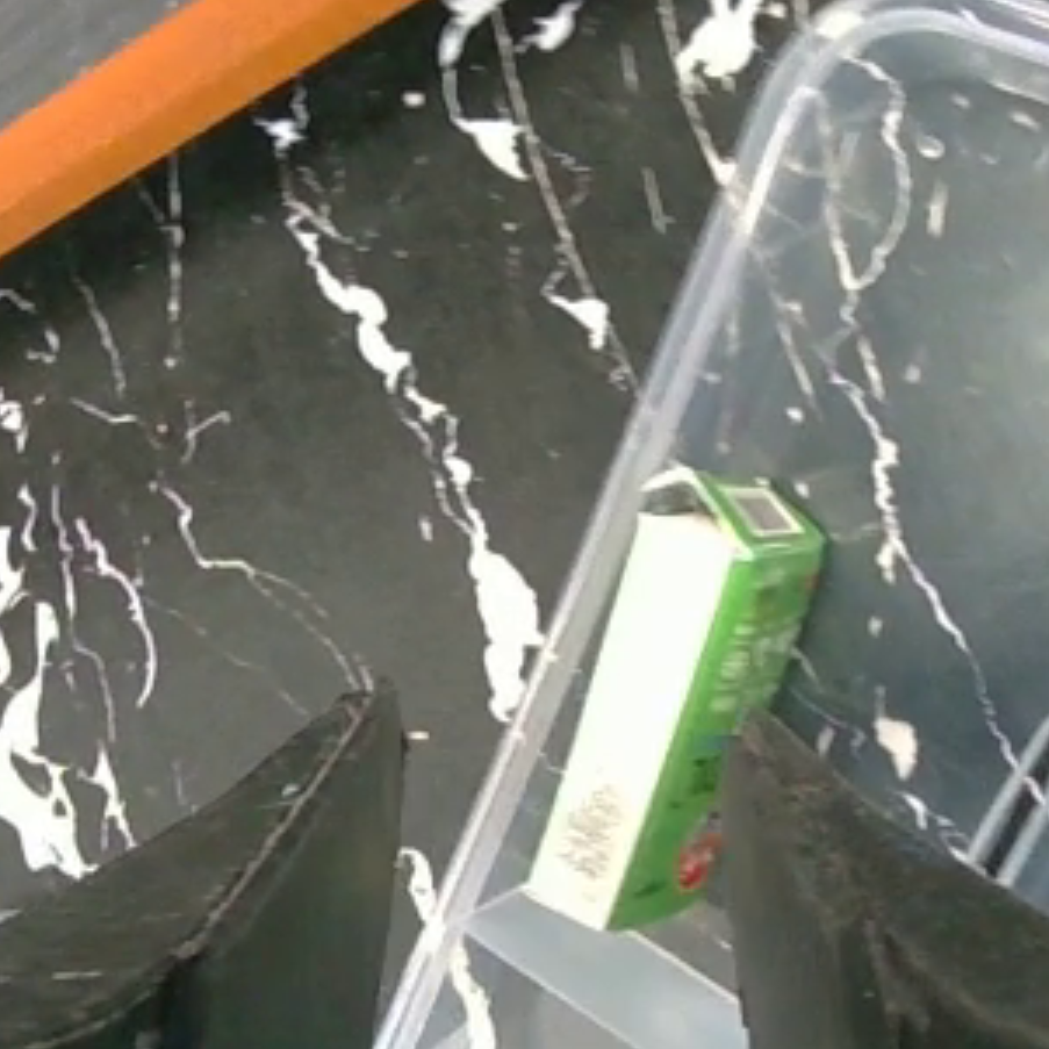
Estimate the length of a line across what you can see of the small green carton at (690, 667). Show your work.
Real span ~ 6.5 cm
Edge pixels: (612, 929), (746, 485)
Apparent span = sqrt((746 - 612)**2 + (929 - 485)**2) = 464 px
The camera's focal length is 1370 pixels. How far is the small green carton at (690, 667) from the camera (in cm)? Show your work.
Depth = focal length * real span / apparent span = 1370 * 6.5 / 464 = 19.2 cm
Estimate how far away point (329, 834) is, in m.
0.114
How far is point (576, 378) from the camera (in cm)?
22.3
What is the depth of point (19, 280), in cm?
28.0
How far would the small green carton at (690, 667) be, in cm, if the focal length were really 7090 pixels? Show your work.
Depth = focal length * real span / apparent span = 7090 * 6.5 / 464 = 99.3 cm
